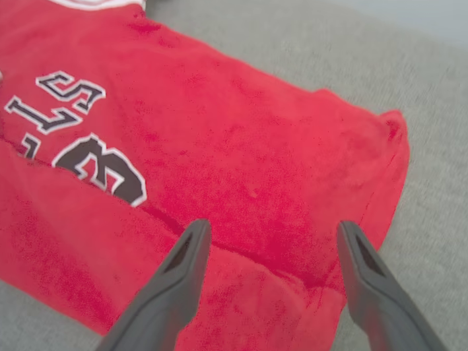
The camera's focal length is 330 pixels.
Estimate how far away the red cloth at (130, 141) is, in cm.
23.9
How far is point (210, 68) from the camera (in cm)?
26.0
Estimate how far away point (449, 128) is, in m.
0.25
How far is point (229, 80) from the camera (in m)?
0.25
